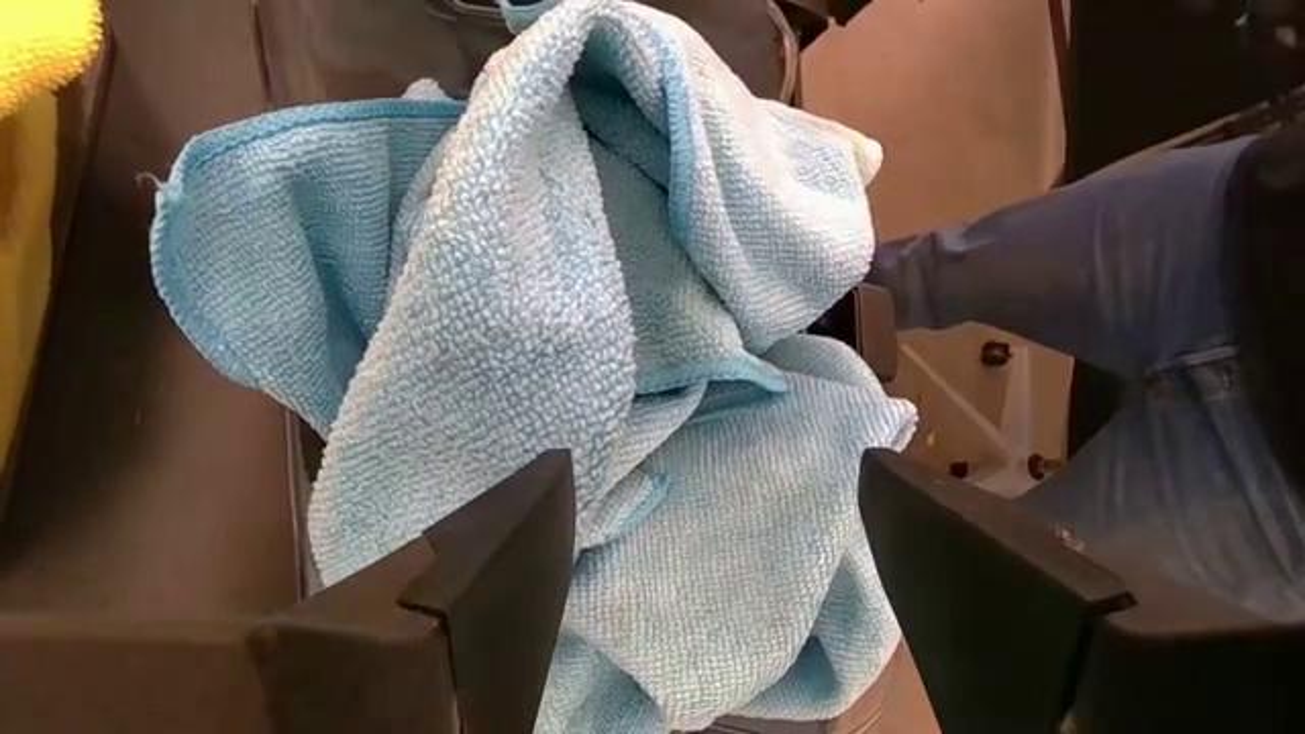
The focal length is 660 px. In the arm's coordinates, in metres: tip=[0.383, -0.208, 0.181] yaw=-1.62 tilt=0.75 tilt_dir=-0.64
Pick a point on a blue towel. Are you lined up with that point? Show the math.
Blue towel: at (633, 231)
Where the gripper would land, going straight down: (471, 523)
Error right in the image ~ 0.003 m
Error up in the image ~ 0.065 m
Image right, in the arm's axes = (cos(yaw), sin(yaw)) = (cos(-1.62), sin(-1.62)) = (-0.049, -0.999)
Image up, in the arm's axes = (-sin(yaw), cos(yaw)) = (0.999, -0.049)
Move = error right * image right + error up * image up = 0.003 * (-0.049, -0.999) + 0.065 * (0.999, -0.049) = (0.065, -0.006) m
New position = tip + move = (0.383, -0.208) + (0.065, -0.006) = (0.448, -0.214) m
Length of the move = sqrt(0.065**2 + (-0.006)**2) = 0.065 m
Lined up (within 0.02 m)? 0.065 >= 0.02, so no
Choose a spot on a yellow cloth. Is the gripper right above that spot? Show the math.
Yellow cloth: at (70, 33)
Where the gripper would land, going straight down: (471, 523)
Error right in the image ~ -0.122 m
Error up in the image ~ 0.104 m
Image right, in the arm's axes = (cos(yaw), sin(yaw)) = (cos(-1.62), sin(-1.62)) = (-0.049, -0.999)
Image up, in the arm's axes = (-sin(yaw), cos(yaw)) = (0.999, -0.049)
Move = error right * image right + error up * image up = -0.122 * (-0.049, -0.999) + 0.104 * (0.999, -0.049) = (0.110, 0.117) m
New position = tip + move = (0.383, -0.208) + (0.110, 0.117) = (0.493, -0.091) m
Length of the move = sqrt(0.110**2 + 0.117**2) = 0.161 m
Lined up (within 0.02 m)? 0.161 >= 0.02, so no
